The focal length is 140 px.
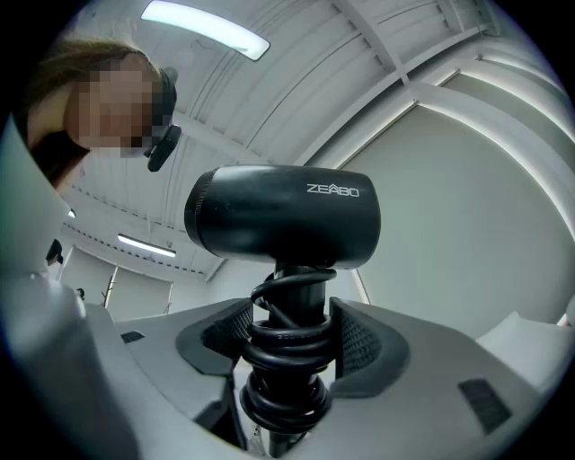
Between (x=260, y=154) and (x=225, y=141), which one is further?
(x=260, y=154)

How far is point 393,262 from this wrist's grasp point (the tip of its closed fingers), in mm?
1084

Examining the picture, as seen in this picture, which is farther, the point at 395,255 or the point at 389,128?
the point at 389,128

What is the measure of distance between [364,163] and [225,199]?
5.647 feet

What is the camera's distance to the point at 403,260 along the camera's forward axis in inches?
31.28

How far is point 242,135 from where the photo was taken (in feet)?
4.822

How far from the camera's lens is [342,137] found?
148.0 centimetres

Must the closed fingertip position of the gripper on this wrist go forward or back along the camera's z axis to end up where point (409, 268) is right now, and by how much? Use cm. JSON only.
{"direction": "forward", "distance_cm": 63.9}

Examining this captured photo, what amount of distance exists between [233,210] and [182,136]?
2.204 meters

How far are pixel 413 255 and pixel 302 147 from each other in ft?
5.808

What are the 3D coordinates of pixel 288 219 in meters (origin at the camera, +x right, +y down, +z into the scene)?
(0.000, -0.007, 0.082)

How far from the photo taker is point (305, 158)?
5.407 ft

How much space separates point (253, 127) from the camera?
142.0 centimetres

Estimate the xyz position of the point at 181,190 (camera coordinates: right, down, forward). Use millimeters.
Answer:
(-1779, -671, 1842)

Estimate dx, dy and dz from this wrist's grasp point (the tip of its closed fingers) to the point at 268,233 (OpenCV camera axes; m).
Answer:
(-0.006, -0.052, -0.022)

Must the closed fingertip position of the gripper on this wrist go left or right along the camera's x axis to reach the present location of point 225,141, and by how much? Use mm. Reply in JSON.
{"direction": "left", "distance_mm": 731}

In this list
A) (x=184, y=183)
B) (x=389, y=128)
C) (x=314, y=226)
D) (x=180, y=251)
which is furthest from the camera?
(x=180, y=251)

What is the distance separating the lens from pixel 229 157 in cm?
166.1

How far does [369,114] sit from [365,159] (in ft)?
2.108

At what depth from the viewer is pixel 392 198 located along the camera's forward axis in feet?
3.298

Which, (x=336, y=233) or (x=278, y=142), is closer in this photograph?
(x=336, y=233)

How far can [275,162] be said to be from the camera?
1.816 metres

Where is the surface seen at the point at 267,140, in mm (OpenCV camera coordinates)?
(-286, -1195, 1576)

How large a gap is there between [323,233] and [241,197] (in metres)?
0.057

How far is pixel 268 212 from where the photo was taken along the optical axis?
8.2cm

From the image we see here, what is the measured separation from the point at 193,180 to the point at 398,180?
102.73 inches

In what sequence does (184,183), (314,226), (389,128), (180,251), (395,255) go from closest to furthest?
(314,226) < (395,255) < (389,128) < (184,183) < (180,251)
